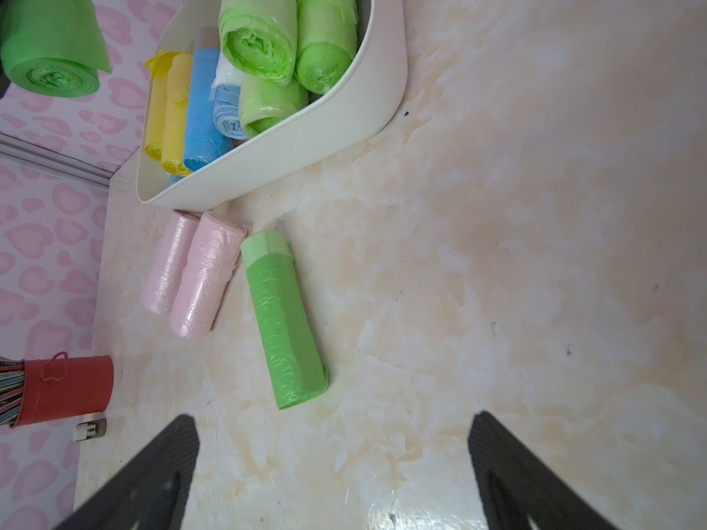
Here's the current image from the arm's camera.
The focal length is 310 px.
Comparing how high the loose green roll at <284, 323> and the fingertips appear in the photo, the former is higher.
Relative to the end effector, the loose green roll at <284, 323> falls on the left.
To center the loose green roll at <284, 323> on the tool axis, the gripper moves 3.8 cm to the left and 7.6 cm down.
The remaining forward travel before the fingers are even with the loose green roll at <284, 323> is 14.8 cm.
